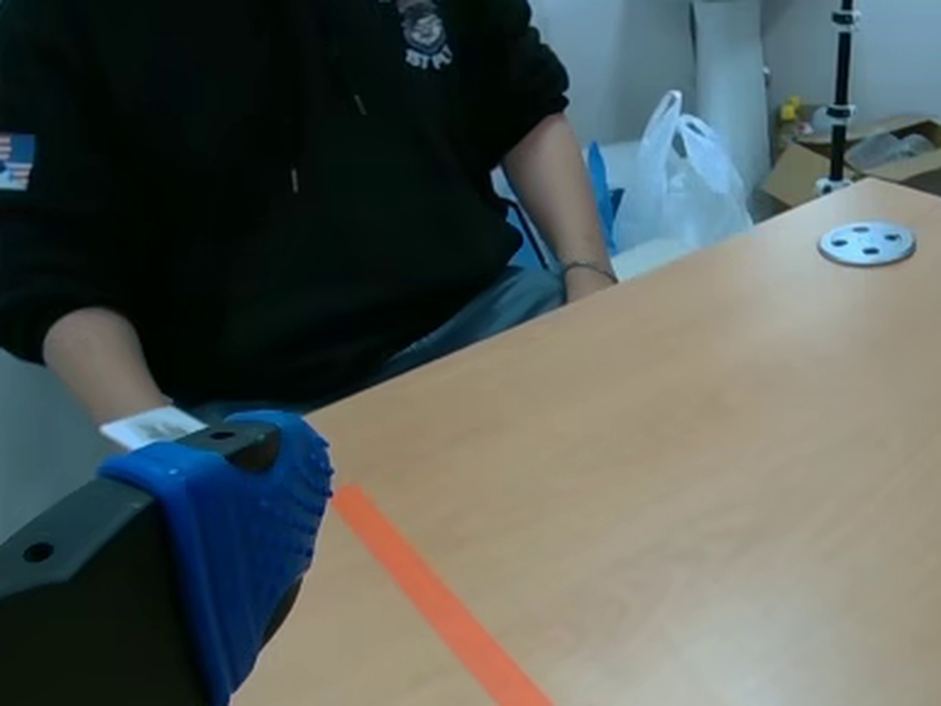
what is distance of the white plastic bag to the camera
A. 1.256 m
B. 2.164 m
B. 2.164 m
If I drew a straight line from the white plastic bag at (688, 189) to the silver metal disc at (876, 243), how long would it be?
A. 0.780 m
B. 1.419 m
B. 1.419 m
